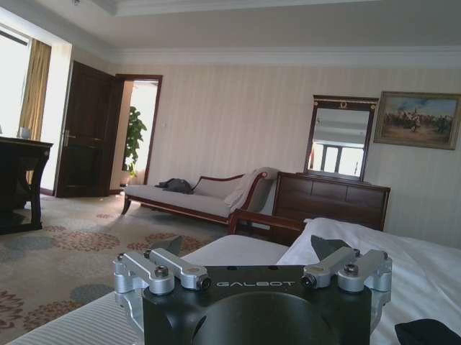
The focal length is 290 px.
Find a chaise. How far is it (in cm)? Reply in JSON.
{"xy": [227, 199], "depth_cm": 346.1}
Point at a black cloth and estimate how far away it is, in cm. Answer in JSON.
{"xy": [175, 185], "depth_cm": 388.5}
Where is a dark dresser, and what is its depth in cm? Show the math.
Pixel: (305, 197)
Edge pixels: (275, 194), (386, 208)
Span in pixels = sqrt((386 - 275)^2 + (208 - 194)^2) = 112 px
Physical span: about 114.9 cm
Depth = focal length * physical span / span in pixels = 290 * 114.9 / 112 = 297.5 cm
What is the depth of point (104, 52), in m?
4.548
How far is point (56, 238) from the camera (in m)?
2.467
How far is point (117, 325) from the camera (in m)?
0.670
